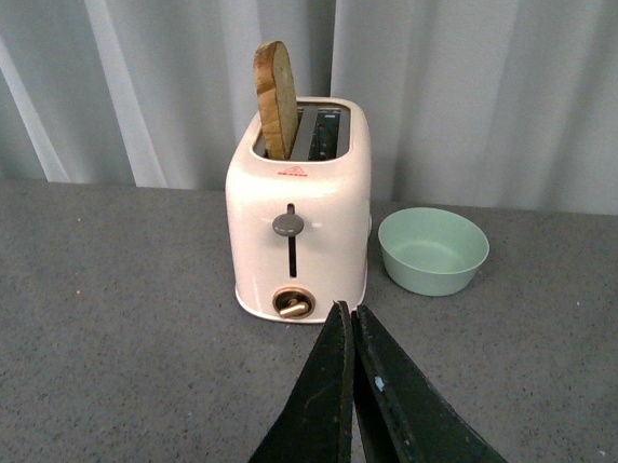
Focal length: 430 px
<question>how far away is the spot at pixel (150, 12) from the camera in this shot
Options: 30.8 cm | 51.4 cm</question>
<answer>51.4 cm</answer>
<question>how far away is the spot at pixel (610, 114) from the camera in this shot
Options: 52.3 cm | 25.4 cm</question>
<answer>52.3 cm</answer>
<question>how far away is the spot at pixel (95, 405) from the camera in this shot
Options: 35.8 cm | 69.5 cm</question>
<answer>35.8 cm</answer>
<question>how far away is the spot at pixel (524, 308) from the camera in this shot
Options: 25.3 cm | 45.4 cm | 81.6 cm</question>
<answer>45.4 cm</answer>
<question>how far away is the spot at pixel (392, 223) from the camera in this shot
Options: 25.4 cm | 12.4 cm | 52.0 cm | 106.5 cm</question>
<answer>52.0 cm</answer>
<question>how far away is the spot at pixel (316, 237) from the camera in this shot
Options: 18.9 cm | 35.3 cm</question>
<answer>35.3 cm</answer>
